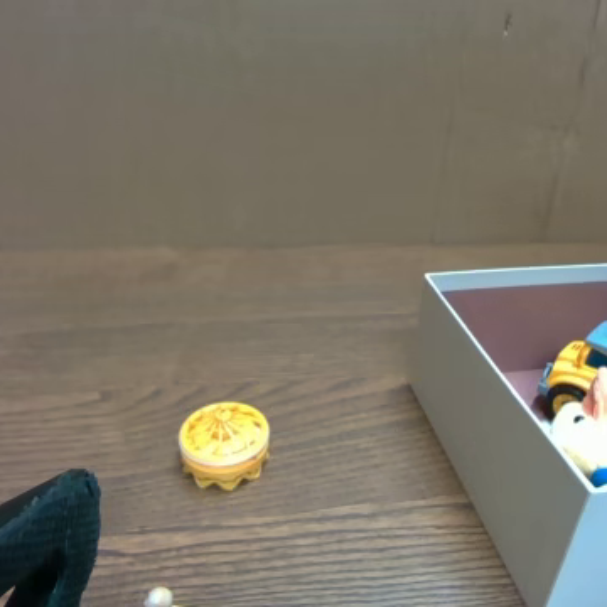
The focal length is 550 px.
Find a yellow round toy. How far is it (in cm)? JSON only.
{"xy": [226, 429], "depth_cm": 31.8}
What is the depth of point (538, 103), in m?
0.591
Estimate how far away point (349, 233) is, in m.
0.622
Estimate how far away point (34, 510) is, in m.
0.077
